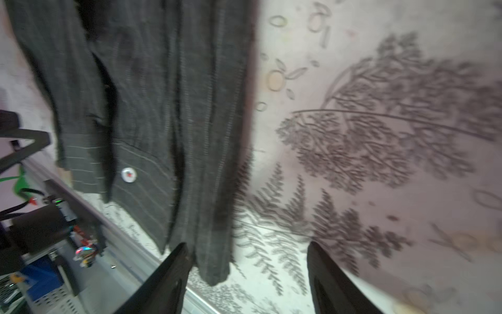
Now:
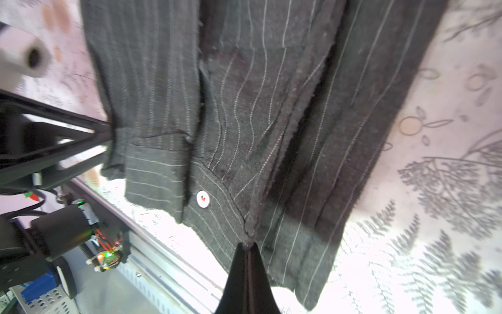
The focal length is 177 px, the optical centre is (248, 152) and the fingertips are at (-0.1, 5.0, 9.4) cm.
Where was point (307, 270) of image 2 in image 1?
[201, 246]
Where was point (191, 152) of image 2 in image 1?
[110, 134]
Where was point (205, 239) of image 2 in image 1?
[132, 211]
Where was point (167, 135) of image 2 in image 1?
[81, 120]
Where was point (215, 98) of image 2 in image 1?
[114, 79]
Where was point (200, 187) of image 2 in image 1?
[125, 164]
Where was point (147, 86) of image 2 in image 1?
[59, 74]
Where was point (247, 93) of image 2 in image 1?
[136, 70]
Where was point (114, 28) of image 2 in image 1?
[36, 22]
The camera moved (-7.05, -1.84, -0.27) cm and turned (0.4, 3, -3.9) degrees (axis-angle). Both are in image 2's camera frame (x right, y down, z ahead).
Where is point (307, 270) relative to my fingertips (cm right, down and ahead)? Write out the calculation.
Match in image 1: (201, 246)
Lens distortion: small
With the camera's turn undone = (201, 246) rotated by (-0.4, -3, 3.9) degrees = (184, 245)
Disparity in x = 184 - 307 = -123 px
Pixels from centre = 184 - 248 = -64 px
Depth = (focal length * move right - pixels from centre * move ahead) / disparity = (177 * (-7.05) - (-64) * (-0.27)) / (-123) = (-1247.85 - 17.28) / (-123) = -1265.13 / (-123) = 10.3 cm
Right of the camera: about 3.4 cm
Down from the camera: about 6.4 cm
Offset = (right, down, depth) - fingertips = (3.4, 6.4, 10.3) - (-0.1, 5.0, 9.4) = (3.5, 1.4, 0.9) cm
Between the fingers? maybe
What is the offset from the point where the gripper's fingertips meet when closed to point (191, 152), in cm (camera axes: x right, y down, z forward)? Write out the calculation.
Match in image 1: (110, 134)
Lens distortion: small
With the camera's turn undone = (110, 134) rotated by (-0.4, -3, 3.9) degrees = (96, 124)
Disparity in x = 96 - 191 = -95 px
Pixels from centre = 96 - 248 = -152 px
Depth = (focal length * move right - pixels from centre * move ahead) / disparity = (177 * (-7.05) - (-152) * (-0.27)) / (-95) = (-1247.85 - 41.04) / (-95) = -1288.89 / (-95) = 13.6 cm
Right of the camera = (x - centre x) * depth / focal length = (191 - 248) * 13.6 / 177 = -4.4 cm
Down from the camera = (y - centre y) * depth / focal length = (152 - 152) * 13.6 / 177 = 0.0 cm
Offset = (right, down, depth) - fingertips = (-4.4, 0.0, 13.6) - (-0.1, 5.0, 9.4) = (-4.3, -5.0, 4.2) cm
Between the fingers? no
